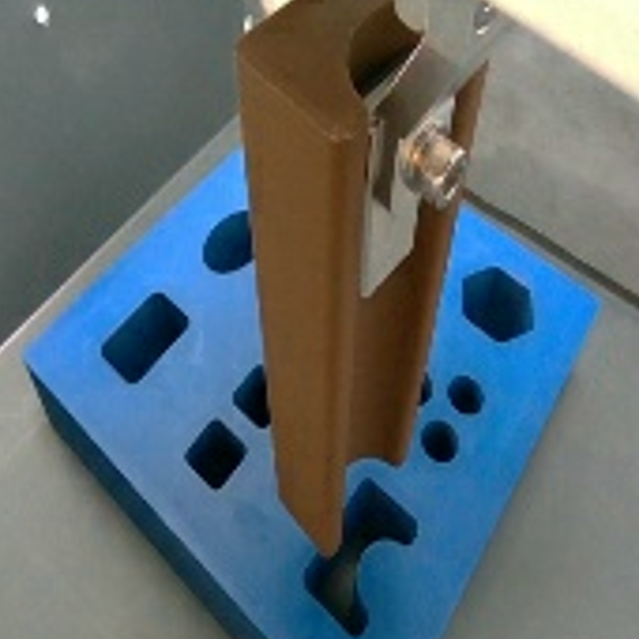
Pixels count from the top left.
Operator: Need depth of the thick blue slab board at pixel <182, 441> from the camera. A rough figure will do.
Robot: approximately 283 mm
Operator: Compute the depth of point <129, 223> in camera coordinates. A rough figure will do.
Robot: approximately 426 mm
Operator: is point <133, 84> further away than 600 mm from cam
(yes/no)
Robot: no
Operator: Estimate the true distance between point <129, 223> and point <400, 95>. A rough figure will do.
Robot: approximately 352 mm
